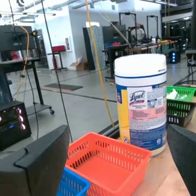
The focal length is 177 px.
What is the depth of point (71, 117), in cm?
253.1
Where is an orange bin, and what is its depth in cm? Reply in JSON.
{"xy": [105, 160], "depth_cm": 38.4}
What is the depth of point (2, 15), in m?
4.64
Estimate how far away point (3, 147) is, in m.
1.95
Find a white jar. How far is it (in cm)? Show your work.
Location: (141, 100)
Opposite edges: (117, 104), (166, 104)
Size in pixels = 166 − 117 = 49 px
Physical size ≈ 9.9 cm
Distance from the camera = focal length × physical size / size in pixels = 177 × 9.9 / 49 = 35.8 cm
